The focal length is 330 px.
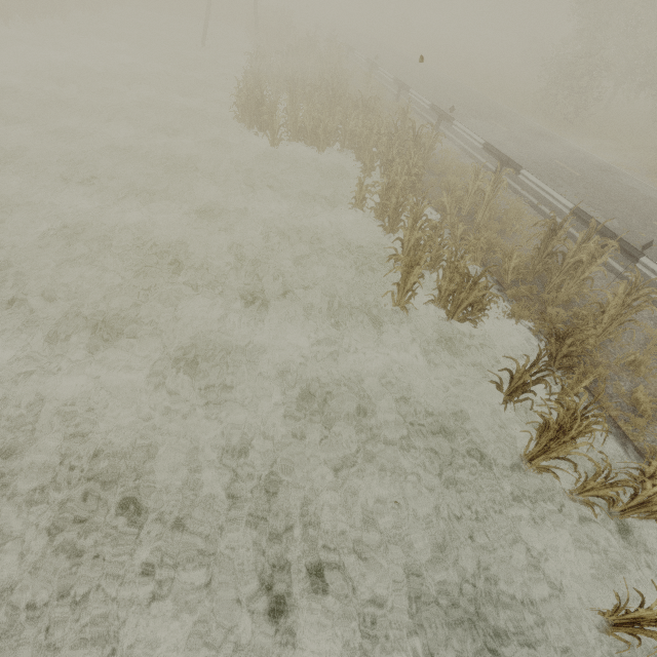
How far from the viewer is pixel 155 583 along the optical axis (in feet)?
13.0

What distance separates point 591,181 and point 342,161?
1002 centimetres

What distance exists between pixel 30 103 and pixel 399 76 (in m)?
21.0

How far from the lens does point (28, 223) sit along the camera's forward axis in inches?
324

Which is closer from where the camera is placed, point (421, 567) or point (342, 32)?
point (421, 567)

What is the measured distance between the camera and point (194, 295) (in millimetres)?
7371

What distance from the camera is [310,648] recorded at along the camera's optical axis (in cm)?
376

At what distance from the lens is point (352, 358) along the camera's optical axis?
6723 mm

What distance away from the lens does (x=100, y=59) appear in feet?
60.6

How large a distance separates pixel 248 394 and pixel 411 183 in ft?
28.7

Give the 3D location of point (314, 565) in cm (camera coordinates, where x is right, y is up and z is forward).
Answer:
(-18, -309, 429)

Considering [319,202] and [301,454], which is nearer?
[301,454]

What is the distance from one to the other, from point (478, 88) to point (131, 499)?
31.2 meters

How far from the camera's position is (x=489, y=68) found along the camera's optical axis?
97.7ft

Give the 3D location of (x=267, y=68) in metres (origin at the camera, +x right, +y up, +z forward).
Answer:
(-3.28, 13.99, 17.66)

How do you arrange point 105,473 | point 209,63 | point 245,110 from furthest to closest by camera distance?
1. point 209,63
2. point 245,110
3. point 105,473

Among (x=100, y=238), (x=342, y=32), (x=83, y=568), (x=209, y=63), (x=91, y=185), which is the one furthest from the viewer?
(x=342, y=32)

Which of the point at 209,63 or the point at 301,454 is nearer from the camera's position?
the point at 301,454

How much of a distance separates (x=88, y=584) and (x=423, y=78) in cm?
2957

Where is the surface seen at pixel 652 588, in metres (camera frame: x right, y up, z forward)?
(4.53, -3.64, 4.60)
